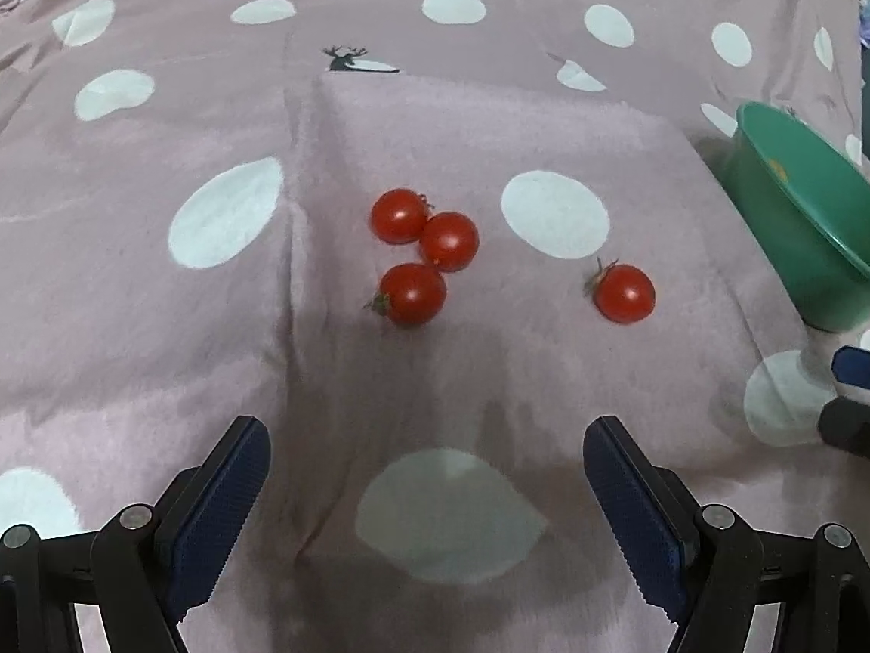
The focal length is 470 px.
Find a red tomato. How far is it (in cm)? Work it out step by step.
Location: (451, 237)
Opposite edges: (425, 225), (473, 257)
Size in the image = √((473 - 425)² + (257 - 225)²) = 58 px
Physical size ≈ 2.8 cm
Depth = focal length × physical size / size in the image = 470 × 2.8 / 58 = 22.7 cm
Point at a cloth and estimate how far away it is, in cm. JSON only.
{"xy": [132, 251], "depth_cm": 19.9}
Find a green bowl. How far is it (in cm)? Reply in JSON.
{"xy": [770, 179], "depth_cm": 22.8}
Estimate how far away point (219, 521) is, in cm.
7.9
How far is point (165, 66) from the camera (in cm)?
30.6
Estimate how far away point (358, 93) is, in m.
0.273
